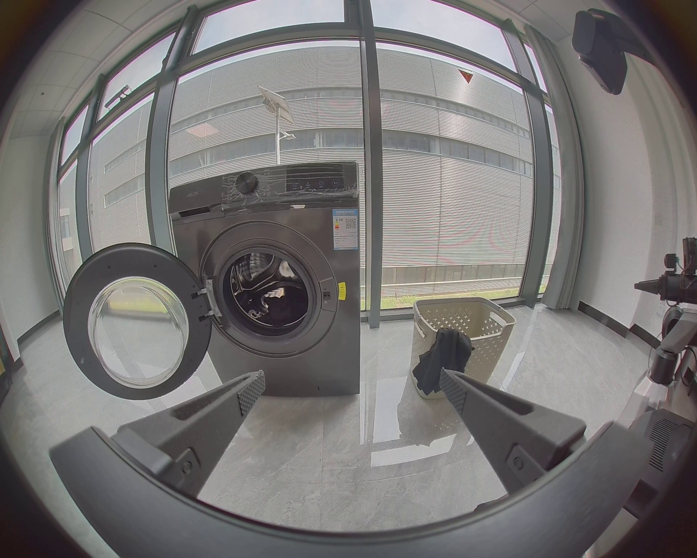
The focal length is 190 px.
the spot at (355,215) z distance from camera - 494mm.
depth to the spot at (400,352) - 973mm.
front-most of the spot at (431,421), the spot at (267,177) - The spot at (267,177).
